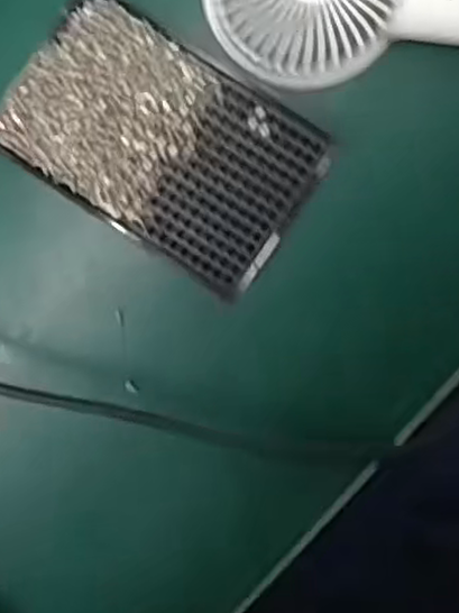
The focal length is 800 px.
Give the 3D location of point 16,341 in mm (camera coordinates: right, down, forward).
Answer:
(-119, 19, 442)

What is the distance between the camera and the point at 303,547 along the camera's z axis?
415 millimetres

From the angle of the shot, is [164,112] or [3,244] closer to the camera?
[164,112]

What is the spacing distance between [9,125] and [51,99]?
0.074 feet

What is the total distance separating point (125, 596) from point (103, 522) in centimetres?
3.8

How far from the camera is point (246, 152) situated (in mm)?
361

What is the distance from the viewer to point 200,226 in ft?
1.208

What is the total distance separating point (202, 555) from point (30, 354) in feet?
0.458

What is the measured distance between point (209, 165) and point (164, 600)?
8.98 inches

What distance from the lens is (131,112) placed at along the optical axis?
0.351 metres

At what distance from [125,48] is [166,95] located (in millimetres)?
28

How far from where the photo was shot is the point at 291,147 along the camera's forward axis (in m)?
0.362

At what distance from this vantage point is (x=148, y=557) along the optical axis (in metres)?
0.437

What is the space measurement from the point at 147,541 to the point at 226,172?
203mm

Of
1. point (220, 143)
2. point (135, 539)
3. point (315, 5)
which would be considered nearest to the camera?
point (315, 5)

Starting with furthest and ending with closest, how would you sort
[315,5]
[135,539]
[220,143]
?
[135,539] → [220,143] → [315,5]

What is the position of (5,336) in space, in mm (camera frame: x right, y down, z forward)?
(-125, 16, 440)

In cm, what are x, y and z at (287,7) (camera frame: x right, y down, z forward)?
(2.4, -12.4, 32.4)

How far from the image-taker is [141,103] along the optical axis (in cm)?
35.1

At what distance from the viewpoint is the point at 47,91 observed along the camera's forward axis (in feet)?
1.130

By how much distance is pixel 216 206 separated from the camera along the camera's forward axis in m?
0.366

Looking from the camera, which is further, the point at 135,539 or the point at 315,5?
the point at 135,539

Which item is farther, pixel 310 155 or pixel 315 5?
pixel 310 155
